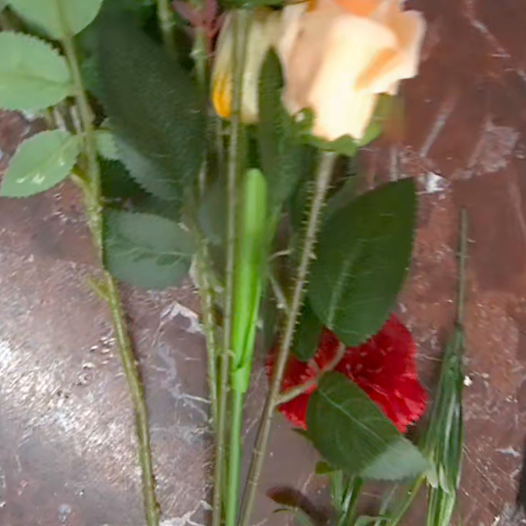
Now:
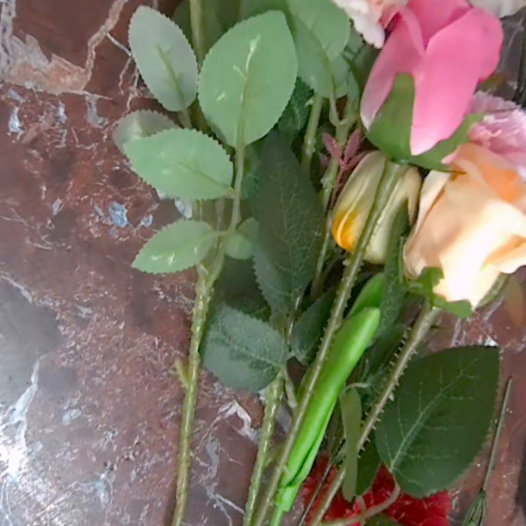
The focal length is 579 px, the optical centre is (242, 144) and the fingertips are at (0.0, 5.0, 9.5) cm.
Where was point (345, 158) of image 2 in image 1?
[208, 23]
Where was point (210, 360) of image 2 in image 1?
[114, 267]
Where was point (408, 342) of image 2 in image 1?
[314, 196]
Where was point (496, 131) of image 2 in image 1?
out of view
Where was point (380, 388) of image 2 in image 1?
[300, 250]
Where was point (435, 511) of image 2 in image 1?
[396, 355]
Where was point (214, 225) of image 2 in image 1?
[71, 130]
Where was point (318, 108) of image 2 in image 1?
out of view
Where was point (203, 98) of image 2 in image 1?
out of view
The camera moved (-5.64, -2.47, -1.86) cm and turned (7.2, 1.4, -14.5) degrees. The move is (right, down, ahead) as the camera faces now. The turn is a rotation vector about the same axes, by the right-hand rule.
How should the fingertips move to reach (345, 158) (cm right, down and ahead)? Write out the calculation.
Match in image 1: (208, 23)
Lens distortion: small
Without the rotation = (208, 23) rotated by (-7.2, -1.4, 14.5) degrees = (216, 90)
Disparity in x = 216 - 345 = -129 px
Pixels from centre = 216 - 242 = -26 px
Depth = (focal length × move right - pixels from centre × move ahead) / disparity = (579 × (-5.64) - (-26) × (-1.86)) / (-129) = (-3265.56 - 48.36) / (-129) = -3313.92 / (-129) = 25.7 cm
Right of the camera = (x - centre x) × depth / focal length = (345 - 242) × 25.7 / 579 = 4.6 cm
Down from the camera = (y - centre y) × depth / focal length = (158 - 144) × 25.7 / 579 = 0.6 cm
From the fingertips = (right, down, depth) - fingertips = (4.6, 0.6, 25.7) - (0.0, 5.0, 9.5) = (4.6, -4.4, 16.2) cm
Would the fingertips close on that exact spot? no
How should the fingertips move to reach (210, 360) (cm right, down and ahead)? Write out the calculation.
Match in image 1: (114, 267)
Lens distortion: small
Without the rotation = (114, 267) rotated by (-7.2, -1.4, 14.5) degrees = (58, 306)
Disparity in x = 58 - 210 = -152 px
Pixels from centre = 58 - 242 = -184 px
Depth = (focal length × move right - pixels from centre × move ahead) / disparity = (579 × (-5.64) - (-184) × (-1.86)) / (-152) = (-3265.56 - 342.24) / (-152) = -3607.8 / (-152) = 23.7 cm
Right of the camera ≈ -1.3 cm
Down from the camera ≈ 8.3 cm
From the fingertips = (right, down, depth) - fingertips = (-1.3, 8.3, 23.7) - (0.0, 5.0, 9.5) = (-1.3, 3.3, 14.2) cm
Would the fingertips close on that exact spot? no
